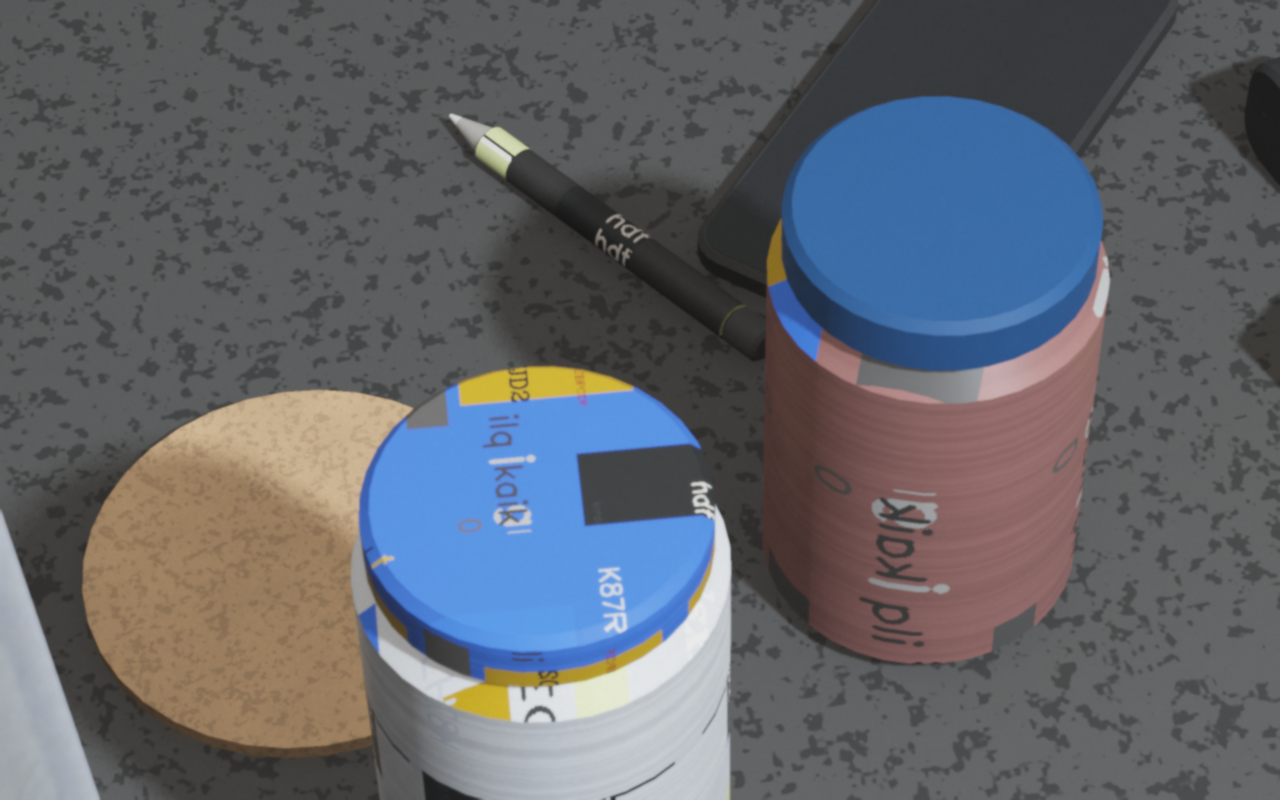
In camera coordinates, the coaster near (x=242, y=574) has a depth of 81 cm.
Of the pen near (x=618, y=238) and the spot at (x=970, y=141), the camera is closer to the spot at (x=970, y=141).
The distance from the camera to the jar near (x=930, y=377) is 72 cm.
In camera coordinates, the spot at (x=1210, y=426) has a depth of 84 cm.
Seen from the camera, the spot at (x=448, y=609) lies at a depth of 62 cm.
